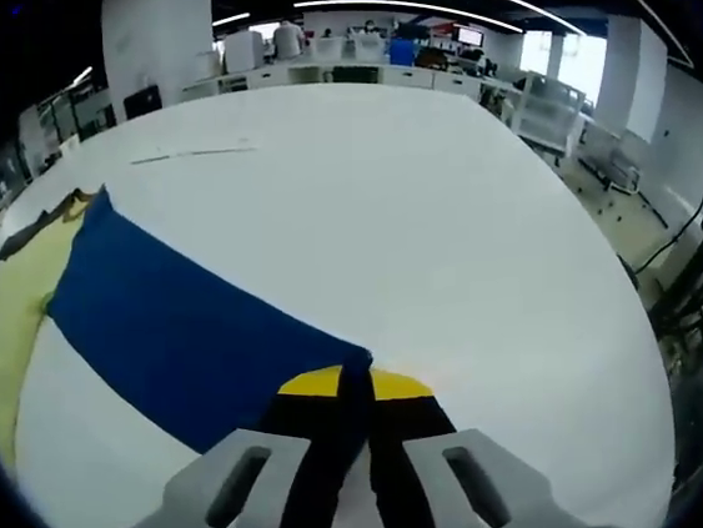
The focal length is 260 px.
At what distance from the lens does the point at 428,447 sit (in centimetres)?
5.6

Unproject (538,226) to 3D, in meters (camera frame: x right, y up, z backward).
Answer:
(0.170, 0.033, -0.195)

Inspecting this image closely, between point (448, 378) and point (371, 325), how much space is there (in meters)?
0.049

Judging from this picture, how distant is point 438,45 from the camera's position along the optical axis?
3.454 meters

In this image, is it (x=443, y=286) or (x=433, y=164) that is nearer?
(x=443, y=286)

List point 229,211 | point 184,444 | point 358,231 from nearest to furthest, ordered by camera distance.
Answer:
point 184,444 → point 358,231 → point 229,211

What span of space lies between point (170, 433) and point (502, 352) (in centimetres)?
18.1

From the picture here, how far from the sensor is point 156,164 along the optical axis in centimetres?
31.8

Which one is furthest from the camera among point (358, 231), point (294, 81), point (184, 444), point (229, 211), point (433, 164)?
point (294, 81)

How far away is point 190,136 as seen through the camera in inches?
15.51

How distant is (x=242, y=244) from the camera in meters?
0.181

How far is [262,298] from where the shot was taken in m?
0.149

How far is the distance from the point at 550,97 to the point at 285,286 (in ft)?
7.366

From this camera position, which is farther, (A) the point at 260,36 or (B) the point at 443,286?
(A) the point at 260,36

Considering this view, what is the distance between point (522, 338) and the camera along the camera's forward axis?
0.405ft

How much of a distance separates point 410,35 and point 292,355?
572.0cm

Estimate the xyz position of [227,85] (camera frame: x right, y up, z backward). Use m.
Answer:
(-1.762, 2.486, -2.788)

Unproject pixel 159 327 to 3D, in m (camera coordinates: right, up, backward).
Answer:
(-0.124, -0.042, -0.134)

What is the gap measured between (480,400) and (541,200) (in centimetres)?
23.3

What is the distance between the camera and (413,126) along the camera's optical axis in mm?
372

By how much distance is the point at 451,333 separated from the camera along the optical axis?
13.0cm

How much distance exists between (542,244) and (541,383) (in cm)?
12.5

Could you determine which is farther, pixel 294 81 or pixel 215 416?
pixel 294 81
